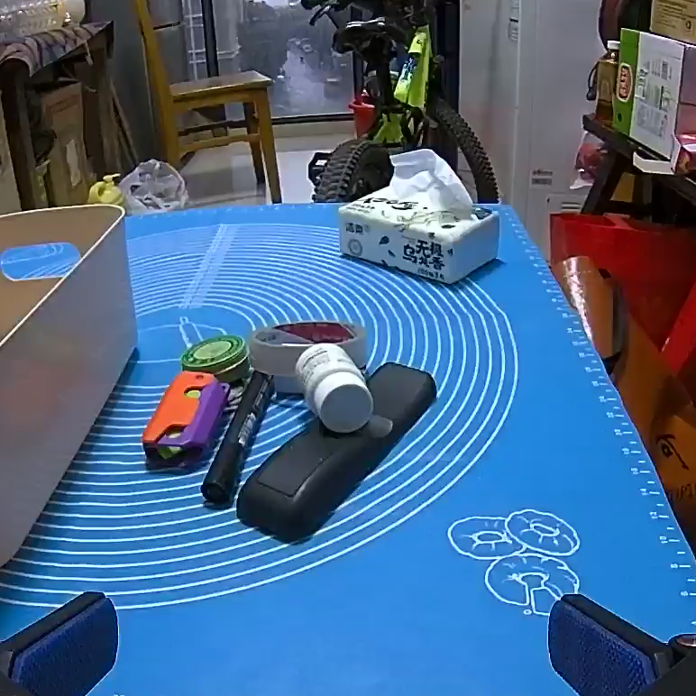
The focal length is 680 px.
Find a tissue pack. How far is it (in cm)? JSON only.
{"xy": [438, 244], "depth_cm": 57.8}
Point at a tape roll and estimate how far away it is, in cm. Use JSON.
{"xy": [279, 351], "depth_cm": 44.7}
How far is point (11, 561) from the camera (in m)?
0.347
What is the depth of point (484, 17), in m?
1.535
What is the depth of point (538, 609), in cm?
31.4
